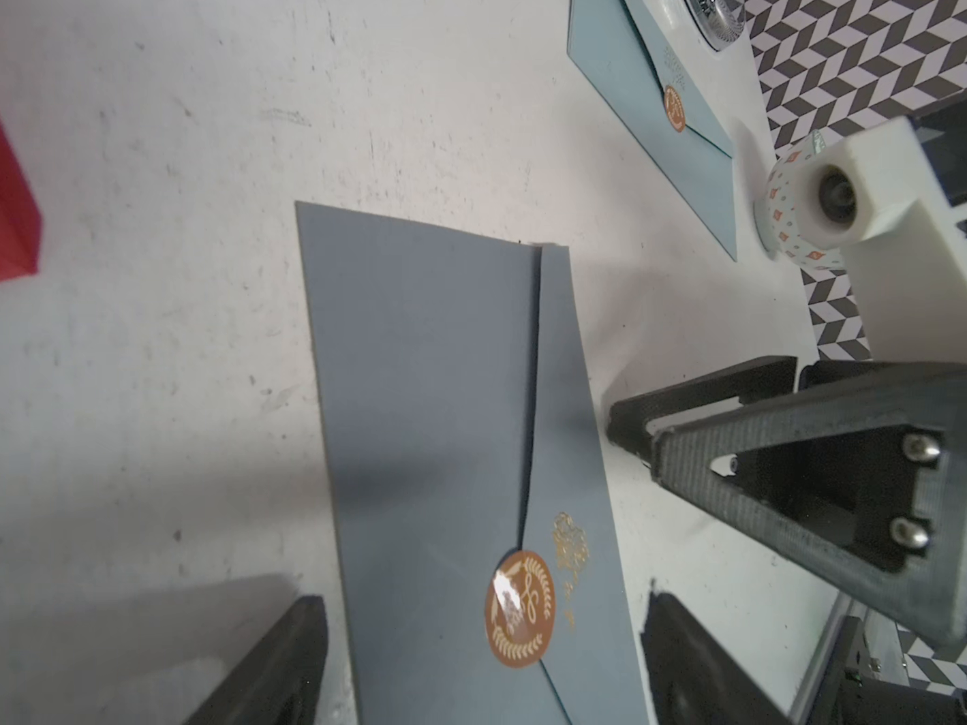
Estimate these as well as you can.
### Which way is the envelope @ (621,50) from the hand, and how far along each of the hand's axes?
9.6 cm right, 11.3 cm up and 26.2 cm forward

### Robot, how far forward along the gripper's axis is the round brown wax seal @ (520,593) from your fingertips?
approx. 3.3 cm

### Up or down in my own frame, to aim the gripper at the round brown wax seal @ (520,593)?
down

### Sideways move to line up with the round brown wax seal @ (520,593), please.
1.8 cm right

